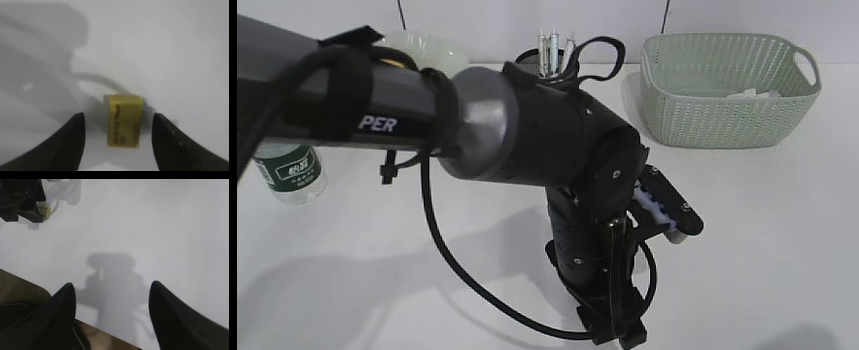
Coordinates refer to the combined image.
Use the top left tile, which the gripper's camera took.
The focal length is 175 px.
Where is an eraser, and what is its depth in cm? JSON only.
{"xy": [124, 119], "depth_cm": 11.1}
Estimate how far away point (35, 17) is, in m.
0.11
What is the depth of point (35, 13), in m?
0.10
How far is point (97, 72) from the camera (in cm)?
11.4
